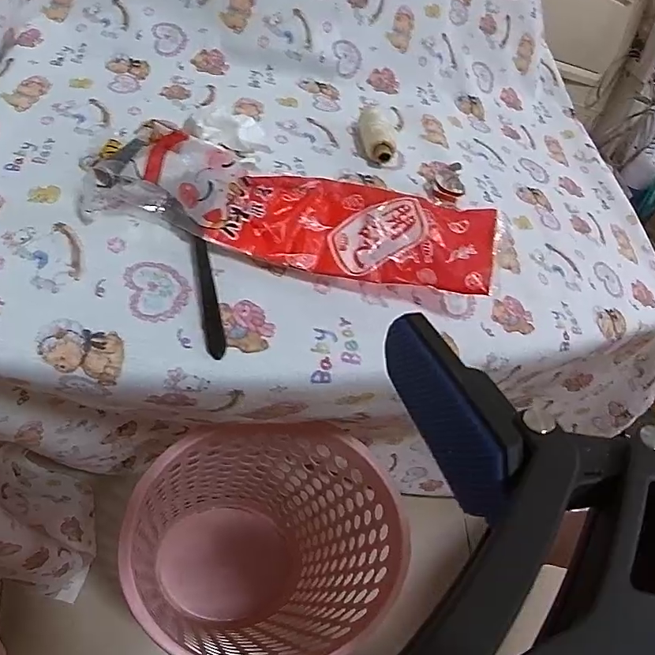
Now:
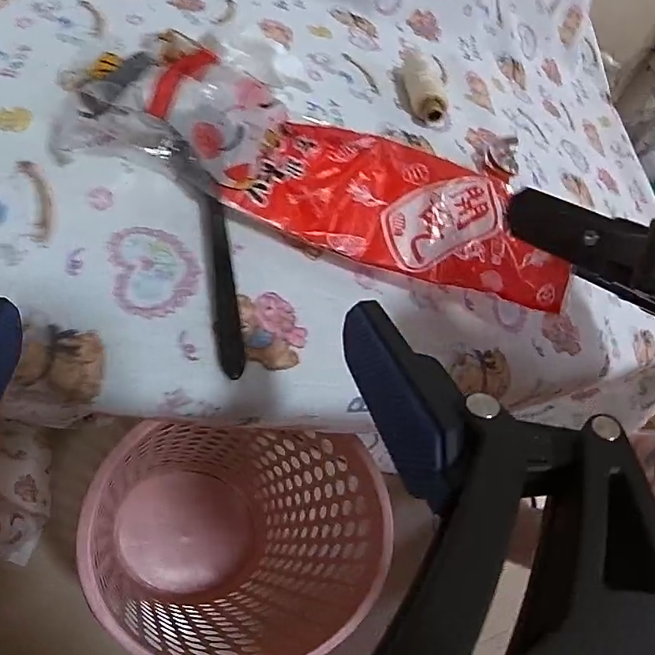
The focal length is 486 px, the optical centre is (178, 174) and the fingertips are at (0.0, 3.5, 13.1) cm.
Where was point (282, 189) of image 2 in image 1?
[249, 226]
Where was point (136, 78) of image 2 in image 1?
[134, 156]
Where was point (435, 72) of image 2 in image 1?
[388, 121]
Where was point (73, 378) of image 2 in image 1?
[102, 364]
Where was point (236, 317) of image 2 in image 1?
[218, 317]
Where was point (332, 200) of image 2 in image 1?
[287, 230]
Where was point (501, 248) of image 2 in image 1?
[430, 249]
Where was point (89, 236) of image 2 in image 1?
[109, 270]
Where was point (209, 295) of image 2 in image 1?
[198, 304]
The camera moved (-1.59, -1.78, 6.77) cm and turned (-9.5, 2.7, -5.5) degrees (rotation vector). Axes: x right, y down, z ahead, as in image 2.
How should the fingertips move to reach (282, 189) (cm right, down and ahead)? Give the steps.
Match in image 1: (249, 226)
Lens distortion: small
Corrected for the turn = (249, 226) rotated by (9.5, -2.7, 5.5) degrees = (224, 151)
Shift in x = 224 - 282 = -58 px
Pixels from centre = 224 - 178 = 46 px
Depth = (focal length * move right - pixels from centre * move ahead) / shift = (486 * (-1.59) - 46 * 6.77) / (-58) = (-772.74 - 311.42) / (-58) = -1084.16 / (-58) = 18.7 cm
Right of the camera = (x - centre x) * depth / focal length = (282 - 178) * 18.7 / 486 = 4.0 cm
Down from the camera = (y - centre y) * depth / focal length = (189 - 174) * 18.7 / 486 = 0.6 cm
From the fingertips = (right, down, depth) - fingertips = (4.0, 0.6, 18.7) - (0.0, 3.5, 13.1) = (4.0, -2.9, 5.6) cm
Is that point where the fingertips would close? no
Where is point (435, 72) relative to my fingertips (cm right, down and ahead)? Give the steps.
Match in image 1: (388, 121)
Lens distortion: too large to triangulate
Depth: about 26.9 cm
Right of the camera: about 16.1 cm
Down from the camera: about -6.4 cm
From the fingertips = (right, down, depth) - fingertips = (16.1, -6.4, 26.9) - (0.0, 3.5, 13.1) = (16.1, -9.9, 13.8) cm
Is that point where the fingertips would close? no
